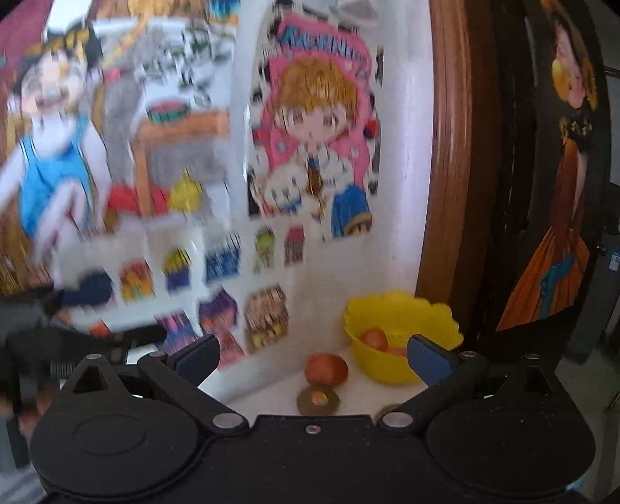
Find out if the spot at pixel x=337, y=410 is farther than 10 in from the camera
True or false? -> true
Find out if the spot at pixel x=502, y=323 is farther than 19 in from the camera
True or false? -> true
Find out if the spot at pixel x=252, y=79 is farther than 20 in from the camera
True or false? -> false
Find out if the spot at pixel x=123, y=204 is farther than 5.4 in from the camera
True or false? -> true
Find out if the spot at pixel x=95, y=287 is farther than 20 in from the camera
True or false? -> false
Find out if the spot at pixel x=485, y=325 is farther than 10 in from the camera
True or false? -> true
